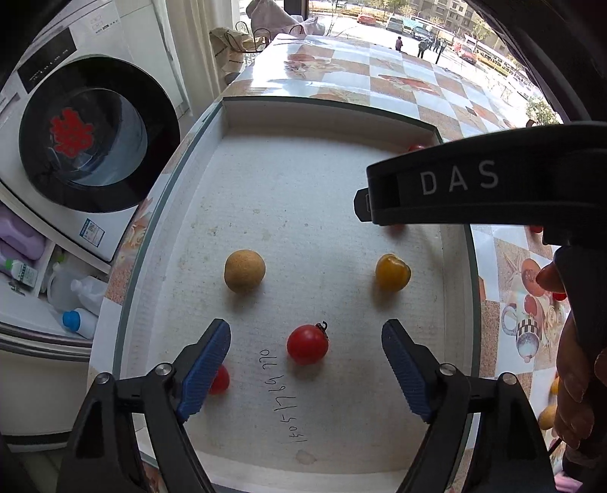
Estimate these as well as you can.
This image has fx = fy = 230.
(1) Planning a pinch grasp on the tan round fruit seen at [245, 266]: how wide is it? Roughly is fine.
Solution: 24 millimeters
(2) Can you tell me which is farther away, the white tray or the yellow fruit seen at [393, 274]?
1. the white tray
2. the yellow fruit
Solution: 1. the white tray
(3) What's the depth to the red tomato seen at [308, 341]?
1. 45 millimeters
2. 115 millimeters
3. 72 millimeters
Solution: 2. 115 millimeters
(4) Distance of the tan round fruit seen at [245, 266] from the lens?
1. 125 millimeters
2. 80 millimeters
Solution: 1. 125 millimeters
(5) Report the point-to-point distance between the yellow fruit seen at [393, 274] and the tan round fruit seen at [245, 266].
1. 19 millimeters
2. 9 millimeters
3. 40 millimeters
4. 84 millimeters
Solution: 4. 84 millimeters
